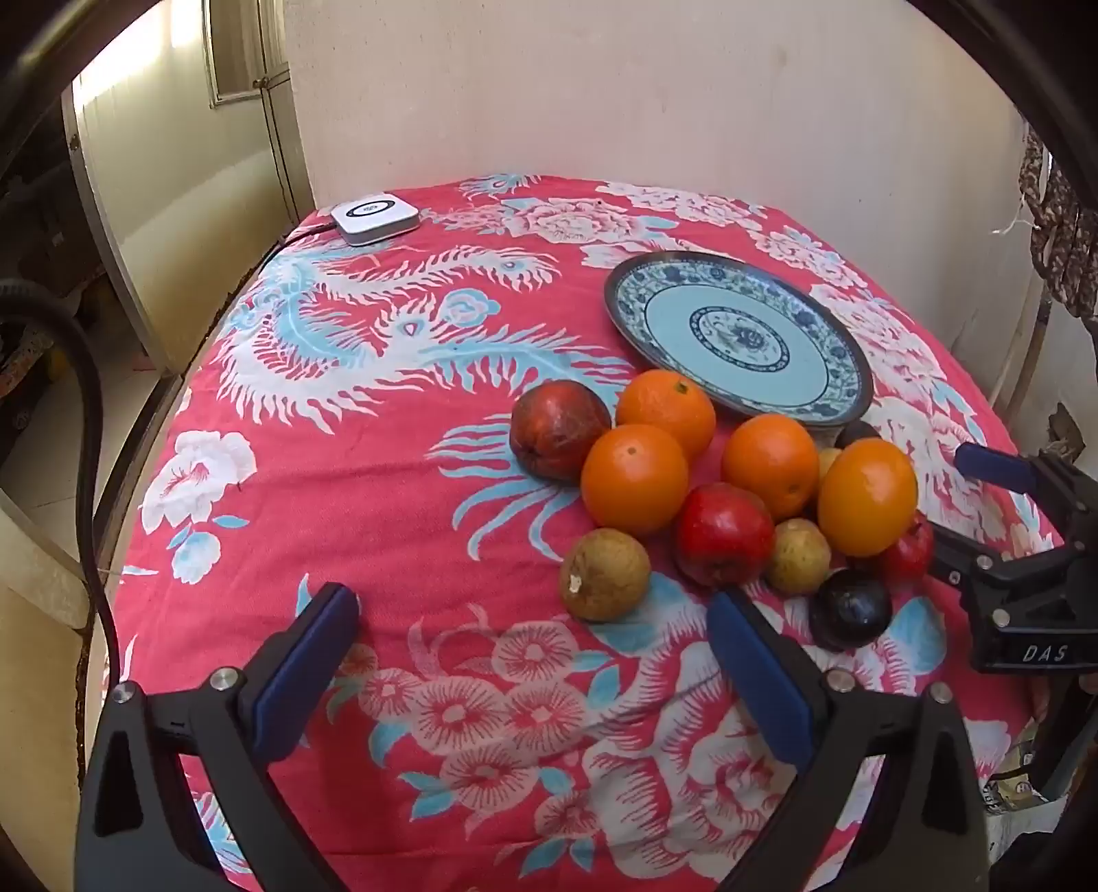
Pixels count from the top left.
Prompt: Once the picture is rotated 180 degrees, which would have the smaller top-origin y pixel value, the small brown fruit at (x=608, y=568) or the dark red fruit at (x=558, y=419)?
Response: the small brown fruit

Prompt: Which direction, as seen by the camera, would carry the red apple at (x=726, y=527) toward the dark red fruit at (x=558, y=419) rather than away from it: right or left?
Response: left

